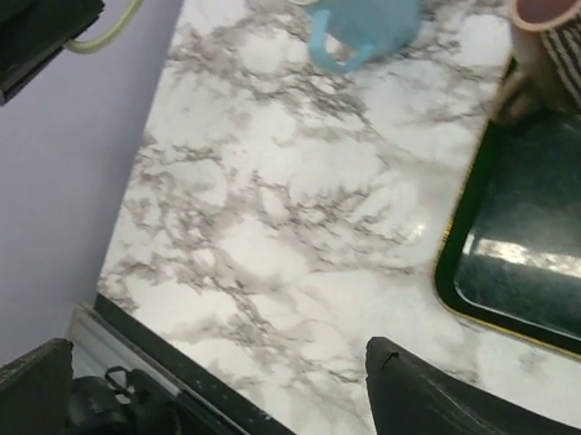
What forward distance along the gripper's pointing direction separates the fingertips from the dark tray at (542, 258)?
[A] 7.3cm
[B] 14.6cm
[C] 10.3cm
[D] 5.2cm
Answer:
[B] 14.6cm
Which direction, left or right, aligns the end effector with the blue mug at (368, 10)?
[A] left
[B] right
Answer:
[B] right
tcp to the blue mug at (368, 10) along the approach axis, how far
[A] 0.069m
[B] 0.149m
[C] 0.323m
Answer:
[C] 0.323m
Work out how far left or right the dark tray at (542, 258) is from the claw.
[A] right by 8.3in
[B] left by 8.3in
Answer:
[A] right by 8.3in
